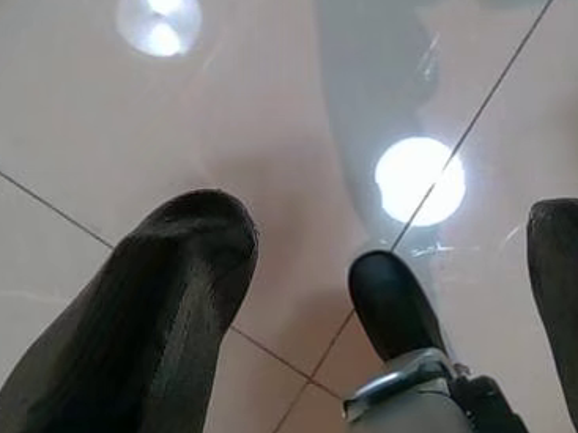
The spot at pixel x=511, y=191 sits sixty-six centimetres from the camera.
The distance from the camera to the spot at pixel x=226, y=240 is nine centimetres.
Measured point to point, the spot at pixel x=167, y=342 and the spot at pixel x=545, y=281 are six centimetres apart.
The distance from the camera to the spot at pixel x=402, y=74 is sixty-six centimetres.
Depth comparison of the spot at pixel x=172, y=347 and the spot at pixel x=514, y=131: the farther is the spot at pixel x=514, y=131.
